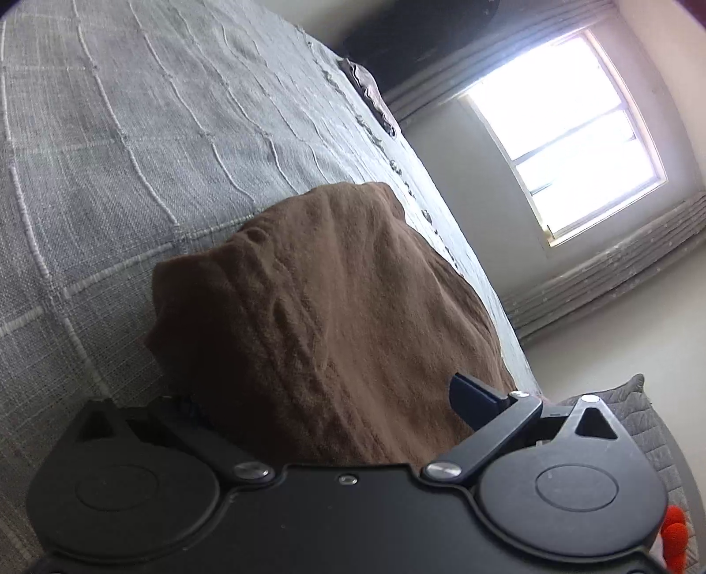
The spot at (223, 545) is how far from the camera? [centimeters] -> 3.9cm.
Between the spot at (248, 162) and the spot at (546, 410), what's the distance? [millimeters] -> 226mm.
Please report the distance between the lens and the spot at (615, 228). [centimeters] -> 179.5cm.
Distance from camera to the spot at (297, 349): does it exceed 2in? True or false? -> True.
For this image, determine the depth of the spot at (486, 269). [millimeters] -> 2250mm.
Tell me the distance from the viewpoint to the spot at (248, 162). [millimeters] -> 212mm.
